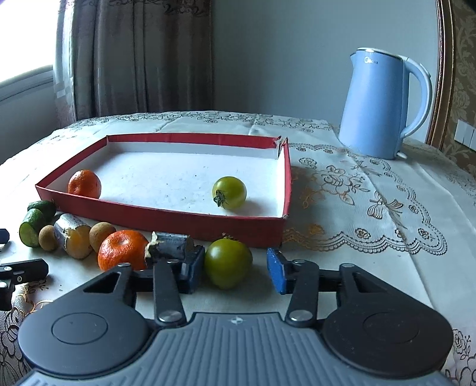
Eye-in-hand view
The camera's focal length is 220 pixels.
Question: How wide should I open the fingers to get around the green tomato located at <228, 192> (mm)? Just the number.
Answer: 34

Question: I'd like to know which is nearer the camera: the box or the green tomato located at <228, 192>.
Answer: green tomato

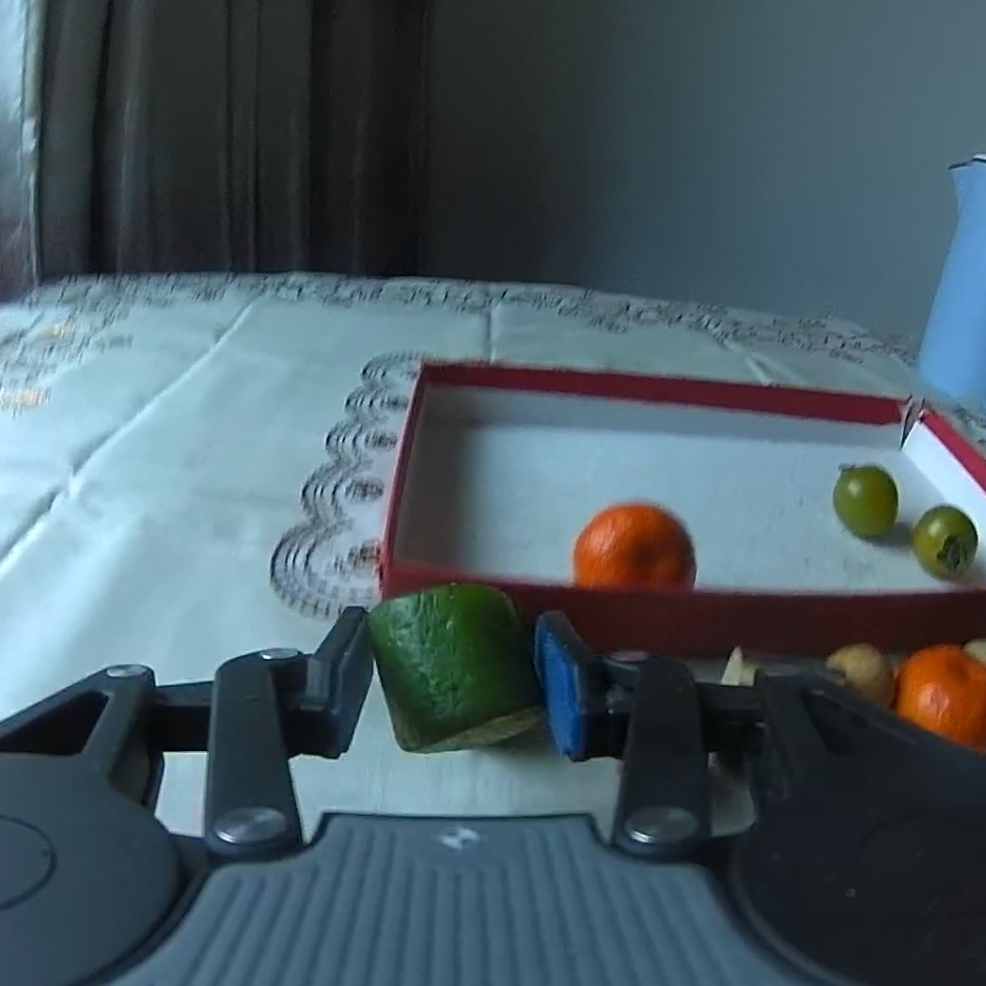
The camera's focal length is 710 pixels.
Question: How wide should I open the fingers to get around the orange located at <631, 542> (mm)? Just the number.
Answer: 41

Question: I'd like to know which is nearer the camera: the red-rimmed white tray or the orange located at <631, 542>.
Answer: orange

